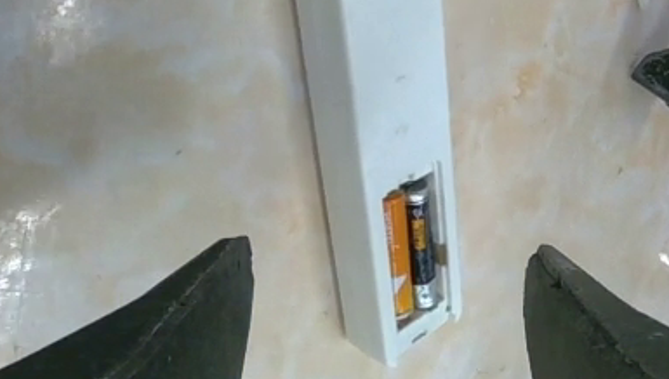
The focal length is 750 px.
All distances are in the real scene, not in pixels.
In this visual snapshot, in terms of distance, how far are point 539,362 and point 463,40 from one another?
133mm

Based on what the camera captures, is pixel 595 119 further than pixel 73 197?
Yes

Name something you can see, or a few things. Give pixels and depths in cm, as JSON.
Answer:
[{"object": "white remote control", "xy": [365, 46], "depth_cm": 18.3}]

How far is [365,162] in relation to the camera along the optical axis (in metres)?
0.195

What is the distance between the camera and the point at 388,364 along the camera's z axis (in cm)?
22.7

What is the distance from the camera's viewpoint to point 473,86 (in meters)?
0.248

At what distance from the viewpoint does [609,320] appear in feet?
0.331

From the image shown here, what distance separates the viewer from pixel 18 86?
15.4 centimetres

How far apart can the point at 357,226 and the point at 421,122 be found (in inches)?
1.33

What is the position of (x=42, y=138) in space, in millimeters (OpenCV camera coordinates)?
(-61, -11, 160)

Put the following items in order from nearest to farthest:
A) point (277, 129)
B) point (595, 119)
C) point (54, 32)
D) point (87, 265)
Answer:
point (54, 32), point (87, 265), point (277, 129), point (595, 119)

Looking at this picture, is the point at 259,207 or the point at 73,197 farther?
the point at 259,207

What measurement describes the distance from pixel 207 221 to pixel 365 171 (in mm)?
42

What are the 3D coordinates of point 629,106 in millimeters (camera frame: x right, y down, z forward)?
(131, -37, 324)

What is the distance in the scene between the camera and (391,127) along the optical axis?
198 mm

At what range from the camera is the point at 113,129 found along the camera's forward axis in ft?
0.558

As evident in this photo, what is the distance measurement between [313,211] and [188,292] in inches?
4.10

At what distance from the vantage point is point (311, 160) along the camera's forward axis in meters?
0.211
